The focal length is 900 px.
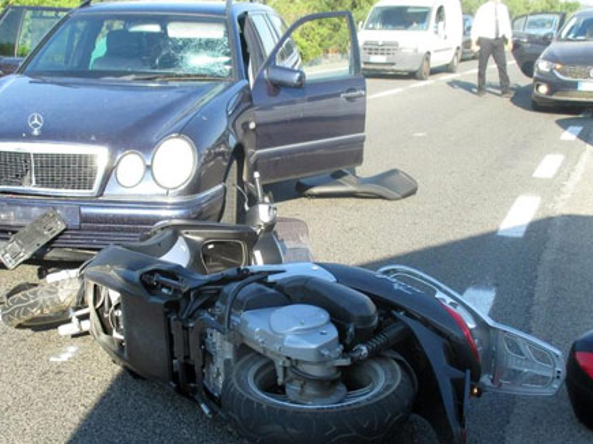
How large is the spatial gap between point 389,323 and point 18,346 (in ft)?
6.24

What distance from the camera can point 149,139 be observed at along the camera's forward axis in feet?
15.7

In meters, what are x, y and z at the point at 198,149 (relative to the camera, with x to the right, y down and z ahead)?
(-0.54, -0.40, 4.90)

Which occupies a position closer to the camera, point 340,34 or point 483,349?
point 483,349

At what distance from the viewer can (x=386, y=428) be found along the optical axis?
284cm

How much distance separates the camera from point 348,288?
10.2ft

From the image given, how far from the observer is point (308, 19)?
6561 mm

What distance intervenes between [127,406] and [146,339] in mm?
365

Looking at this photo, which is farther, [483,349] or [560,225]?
[560,225]

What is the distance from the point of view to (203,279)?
3.24 metres

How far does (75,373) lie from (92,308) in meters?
0.34

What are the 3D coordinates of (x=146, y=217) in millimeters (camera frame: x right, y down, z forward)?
(-776, -25, 4639)

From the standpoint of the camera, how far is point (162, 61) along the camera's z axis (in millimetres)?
6020

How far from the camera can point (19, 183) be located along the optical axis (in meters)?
4.73

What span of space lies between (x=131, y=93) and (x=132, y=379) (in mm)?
2183

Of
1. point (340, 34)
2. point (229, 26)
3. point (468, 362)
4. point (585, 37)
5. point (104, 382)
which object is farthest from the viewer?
point (340, 34)

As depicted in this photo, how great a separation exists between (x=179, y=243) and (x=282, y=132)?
273 centimetres

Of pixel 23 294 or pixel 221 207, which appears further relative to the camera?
pixel 221 207

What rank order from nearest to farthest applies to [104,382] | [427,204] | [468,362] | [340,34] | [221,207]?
[468,362], [104,382], [221,207], [427,204], [340,34]

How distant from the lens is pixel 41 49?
6340 mm

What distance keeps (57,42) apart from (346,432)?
4502 mm

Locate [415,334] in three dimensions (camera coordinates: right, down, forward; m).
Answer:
(0.40, 0.38, 3.01)

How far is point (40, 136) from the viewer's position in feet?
15.6
